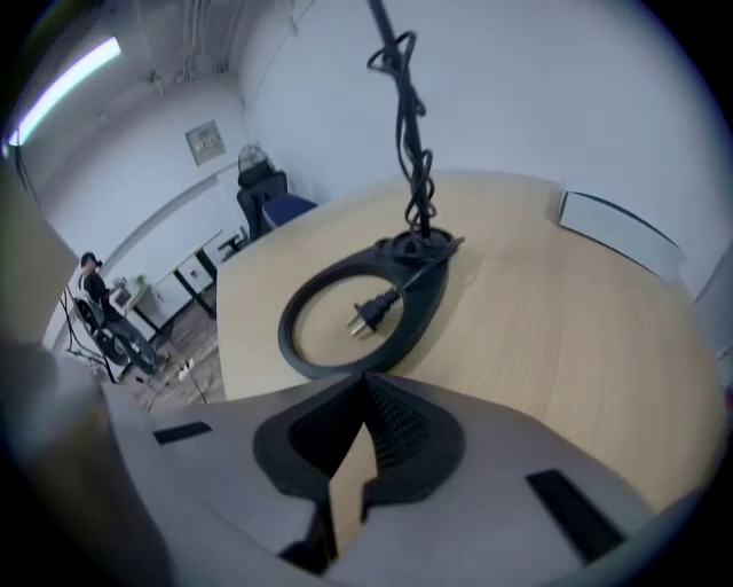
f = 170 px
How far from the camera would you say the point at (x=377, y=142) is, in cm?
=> 85.5cm
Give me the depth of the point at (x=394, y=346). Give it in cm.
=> 12.1cm
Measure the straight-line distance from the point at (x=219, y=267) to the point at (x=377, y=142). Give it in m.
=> 1.055m
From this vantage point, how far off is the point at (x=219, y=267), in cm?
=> 43.5cm
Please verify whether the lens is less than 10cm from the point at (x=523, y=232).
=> No
